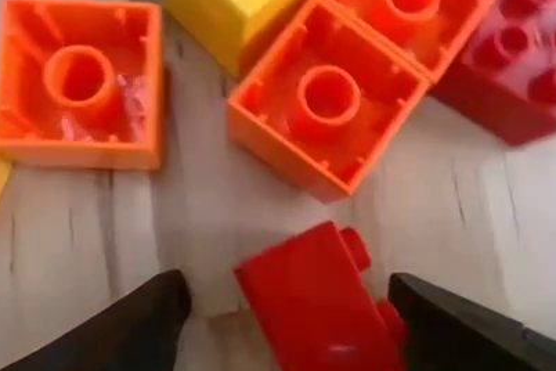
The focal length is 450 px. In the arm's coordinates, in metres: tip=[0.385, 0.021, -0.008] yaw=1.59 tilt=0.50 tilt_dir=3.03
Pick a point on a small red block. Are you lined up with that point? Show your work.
Small red block: at (320, 316)
Where the gripper would land: (291, 289)
Error right in the image ≈ 0.001 m
Error up in the image ≈ -0.004 m
Image right, in the arm's axes = (cos(yaw), sin(yaw)) = (cos(1.59), sin(1.59)) = (-0.019, 1.000)
Image up, in the arm's axes = (-sin(yaw), cos(yaw)) = (-1.000, -0.019)
Move = error right × image right + error up × image up = 0.001 × (-0.019, 1.000) + (-0.004) × (-1.000, -0.019) = (0.004, 0.001) m
Target = tip + move = (0.385, 0.021) + (0.004, 0.001) = (0.389, 0.022) m
Distance to move = √(0.004² + 0.001²) = 0.004 m
Lined up (within 0.02 m)? 0.004 < 0.02, so yes
